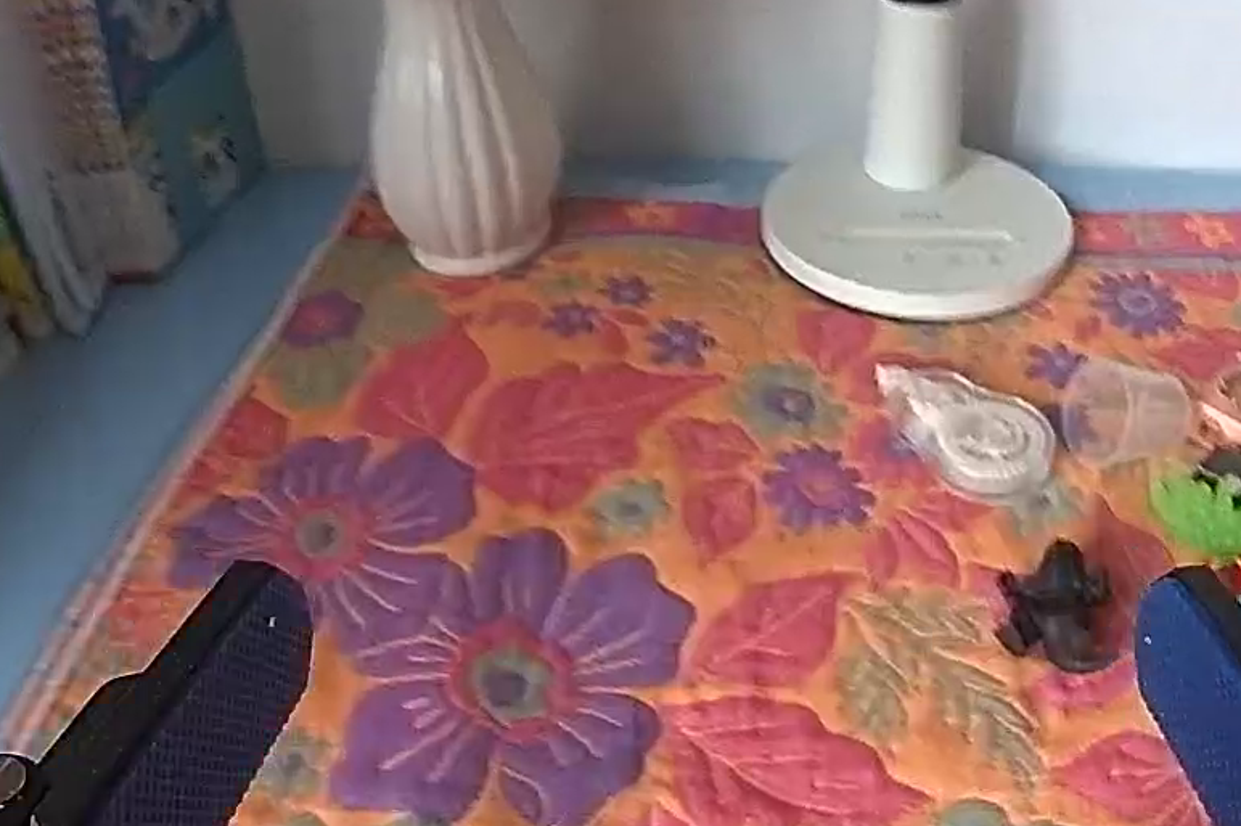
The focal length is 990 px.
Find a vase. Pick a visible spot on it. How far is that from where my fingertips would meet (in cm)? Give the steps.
Where the fingertips would meet: at (714, 543), depth ≈ 13.1 cm
Vase: at (463, 122), depth ≈ 43.6 cm
Ahead = object depth − fingertip depth = 43.6 − 13.1 = 30.5 cm
Right of the fingertips ≈ -11.4 cm
Down from the fingertips ≈ -10.9 cm
Straight-line distance = √(ahead² + right² + down²) = √(30.5² + (-11.4)² + (-10.9)²) = 34.3 cm
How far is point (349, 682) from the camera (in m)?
0.270
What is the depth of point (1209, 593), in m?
0.096
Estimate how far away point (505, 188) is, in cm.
45.7
